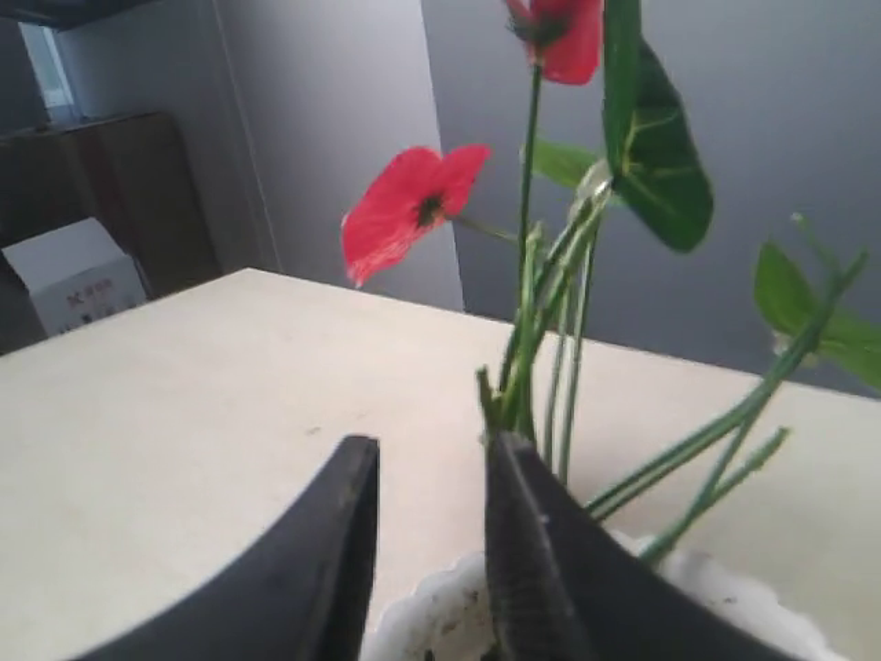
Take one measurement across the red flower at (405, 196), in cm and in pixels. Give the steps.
Real size: about 4.0 cm
Opposite edges: (384, 170), (432, 228)
Size in pixels = sqrt((432 - 384)^2 + (228 - 170)^2) = 75 px
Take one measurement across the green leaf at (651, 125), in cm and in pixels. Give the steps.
Real size: about 2.5 cm
Opposite edges: (606, 141), (685, 114)
Size in pixels = sqrt((685 - 606)^2 + (141 - 114)^2) = 83 px
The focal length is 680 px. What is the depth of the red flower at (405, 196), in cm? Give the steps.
Distance = focal length * real size / size in pixels = 680 * 4.0 / 75 = 36.3 cm
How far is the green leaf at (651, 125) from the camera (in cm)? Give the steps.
Distance = focal length * real size / size in pixels = 680 * 2.5 / 83 = 20.5 cm
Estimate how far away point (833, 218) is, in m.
0.60
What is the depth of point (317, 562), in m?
0.08
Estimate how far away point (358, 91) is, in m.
1.12
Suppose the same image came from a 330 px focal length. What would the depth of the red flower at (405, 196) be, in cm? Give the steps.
Distance = focal length * real size / size in pixels = 330 * 4.0 / 75 = 17.6 cm
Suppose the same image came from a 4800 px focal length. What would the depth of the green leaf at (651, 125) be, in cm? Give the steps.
Distance = focal length * real size / size in pixels = 4800 * 2.5 / 83 = 144.6 cm
